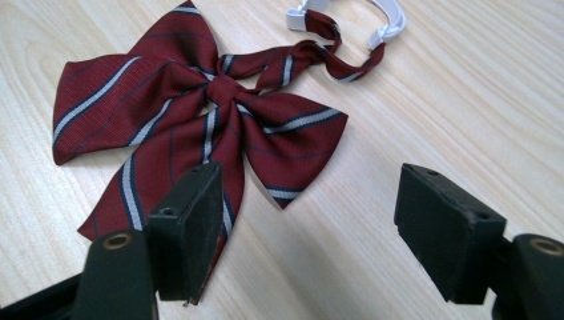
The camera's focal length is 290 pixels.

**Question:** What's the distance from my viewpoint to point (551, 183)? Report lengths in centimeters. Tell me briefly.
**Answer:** Estimated at 15.6 cm.

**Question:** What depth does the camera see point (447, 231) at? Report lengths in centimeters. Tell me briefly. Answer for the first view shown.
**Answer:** Point (447, 231) sits about 7.1 cm away.

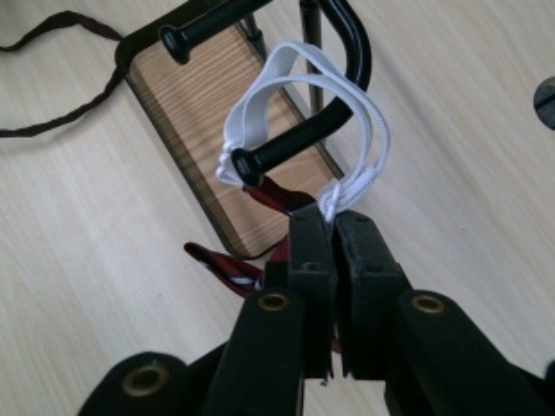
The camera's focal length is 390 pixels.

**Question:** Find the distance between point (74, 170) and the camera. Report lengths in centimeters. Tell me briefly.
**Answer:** That's 31.9 cm.

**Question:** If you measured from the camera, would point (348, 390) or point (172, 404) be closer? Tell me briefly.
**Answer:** Point (172, 404) is the nearer one.

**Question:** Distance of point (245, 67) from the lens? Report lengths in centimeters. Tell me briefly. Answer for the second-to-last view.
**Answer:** That's 16.4 cm.

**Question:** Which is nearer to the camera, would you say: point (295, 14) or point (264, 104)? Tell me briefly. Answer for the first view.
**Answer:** Pretty sure it's point (264, 104).

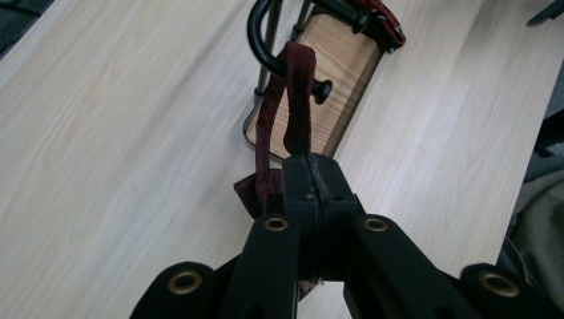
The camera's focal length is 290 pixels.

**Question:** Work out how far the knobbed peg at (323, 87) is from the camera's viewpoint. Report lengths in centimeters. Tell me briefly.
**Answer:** It's about 13.1 cm away.

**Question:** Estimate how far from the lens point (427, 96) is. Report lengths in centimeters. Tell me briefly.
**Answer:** Its depth is about 36.3 cm.

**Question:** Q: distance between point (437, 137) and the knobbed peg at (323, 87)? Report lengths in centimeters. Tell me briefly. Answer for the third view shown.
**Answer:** I get 28.2 cm.

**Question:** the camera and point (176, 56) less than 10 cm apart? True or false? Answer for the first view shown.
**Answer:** False.

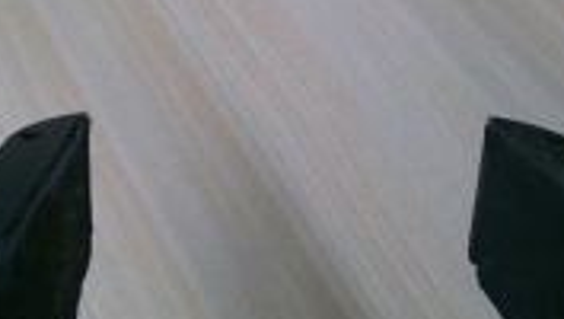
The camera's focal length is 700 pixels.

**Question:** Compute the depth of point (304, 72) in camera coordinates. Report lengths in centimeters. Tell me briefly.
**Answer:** 17.9 cm or so.

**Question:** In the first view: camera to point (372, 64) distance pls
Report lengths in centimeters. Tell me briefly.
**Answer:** Looks like 16.2 cm.

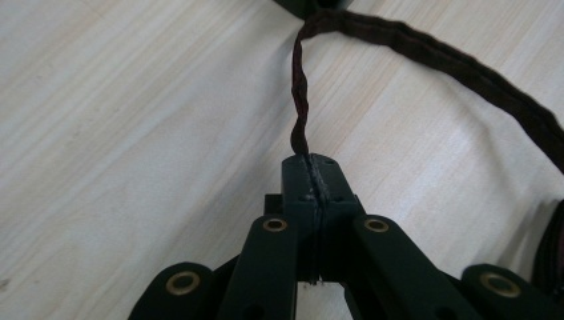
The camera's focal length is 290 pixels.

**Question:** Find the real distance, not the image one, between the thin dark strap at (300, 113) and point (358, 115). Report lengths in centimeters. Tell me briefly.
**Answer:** 2.8 cm

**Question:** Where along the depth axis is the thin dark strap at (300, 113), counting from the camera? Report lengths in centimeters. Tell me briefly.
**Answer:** It's about 13.4 cm away.

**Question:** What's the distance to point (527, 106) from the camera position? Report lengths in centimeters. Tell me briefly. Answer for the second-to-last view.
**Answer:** Approximately 17.4 cm.

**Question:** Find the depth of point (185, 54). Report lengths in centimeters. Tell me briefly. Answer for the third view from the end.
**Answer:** The camera is 33.8 cm from point (185, 54).

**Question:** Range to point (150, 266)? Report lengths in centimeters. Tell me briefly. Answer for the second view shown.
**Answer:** 30.3 cm or so.

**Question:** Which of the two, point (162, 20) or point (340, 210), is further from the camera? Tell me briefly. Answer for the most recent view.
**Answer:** Point (162, 20) is deeper.

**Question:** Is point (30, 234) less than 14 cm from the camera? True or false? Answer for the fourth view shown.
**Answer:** True.

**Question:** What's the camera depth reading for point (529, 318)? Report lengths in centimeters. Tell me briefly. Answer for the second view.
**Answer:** It's roughly 28.1 cm from the lens.

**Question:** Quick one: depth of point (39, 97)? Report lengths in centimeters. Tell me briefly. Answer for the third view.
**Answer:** Its depth is about 31.2 cm.

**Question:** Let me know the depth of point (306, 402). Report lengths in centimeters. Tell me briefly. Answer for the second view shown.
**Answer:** The camera is 28.2 cm from point (306, 402).

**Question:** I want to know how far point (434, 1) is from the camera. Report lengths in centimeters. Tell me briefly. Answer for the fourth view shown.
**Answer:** Maybe 18.4 cm.

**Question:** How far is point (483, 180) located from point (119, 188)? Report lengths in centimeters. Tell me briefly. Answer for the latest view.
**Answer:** Just about 16.7 cm.

